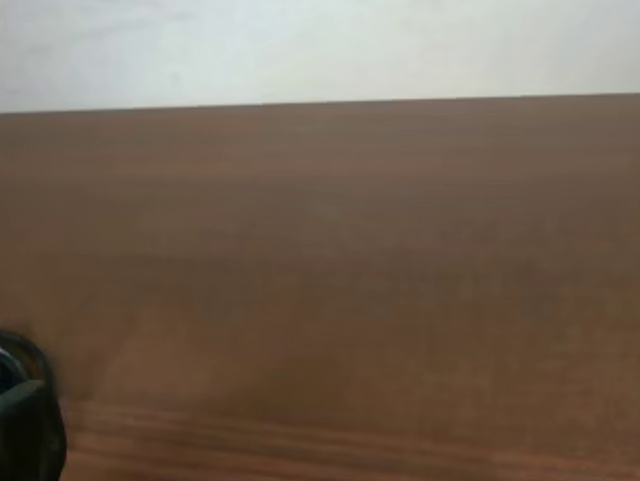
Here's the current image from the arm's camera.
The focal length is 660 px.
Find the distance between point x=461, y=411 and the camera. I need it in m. The depth is 0.309 meters.
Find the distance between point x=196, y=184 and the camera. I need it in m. The depth is 0.539 meters.
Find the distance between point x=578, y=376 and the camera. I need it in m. The depth is 0.312 meters.
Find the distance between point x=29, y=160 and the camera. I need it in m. The depth is 0.633 meters.
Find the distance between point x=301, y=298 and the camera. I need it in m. The depth is 0.398 meters.
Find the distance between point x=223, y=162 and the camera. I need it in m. The depth is 0.568 meters.
